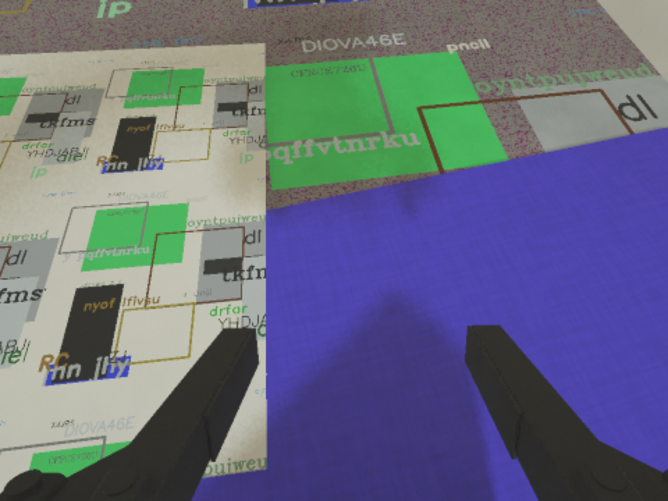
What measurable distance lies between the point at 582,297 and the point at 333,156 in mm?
169

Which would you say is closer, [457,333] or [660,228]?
[457,333]

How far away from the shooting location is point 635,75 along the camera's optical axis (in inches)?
11.10

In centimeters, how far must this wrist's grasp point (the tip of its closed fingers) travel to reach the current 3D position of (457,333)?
9.1

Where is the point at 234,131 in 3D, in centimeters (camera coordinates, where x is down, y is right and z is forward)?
(-8.0, -6.6, 25.6)

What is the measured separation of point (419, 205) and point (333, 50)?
6.46 inches

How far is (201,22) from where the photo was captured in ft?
1.06

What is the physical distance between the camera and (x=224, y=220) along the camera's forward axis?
22.1 centimetres

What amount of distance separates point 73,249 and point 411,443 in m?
0.20

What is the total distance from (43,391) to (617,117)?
0.38 m

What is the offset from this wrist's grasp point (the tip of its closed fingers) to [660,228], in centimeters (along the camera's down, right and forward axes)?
(-4.1, 18.7, 9.8)

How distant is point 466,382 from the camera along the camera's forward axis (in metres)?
0.17

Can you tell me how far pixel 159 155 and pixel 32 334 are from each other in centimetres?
12.1

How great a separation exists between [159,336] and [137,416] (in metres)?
0.04

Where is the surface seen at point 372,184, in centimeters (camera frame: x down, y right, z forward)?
(-4.2, 2.5, 23.6)

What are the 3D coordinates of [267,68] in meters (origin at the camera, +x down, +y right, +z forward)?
(-0.140, -0.050, 0.292)

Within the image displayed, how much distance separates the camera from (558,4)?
1.087 ft

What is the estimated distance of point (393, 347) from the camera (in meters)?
0.18

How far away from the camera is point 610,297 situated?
0.19m

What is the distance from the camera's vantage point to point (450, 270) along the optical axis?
20.2 cm

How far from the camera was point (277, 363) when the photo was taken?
0.594 ft
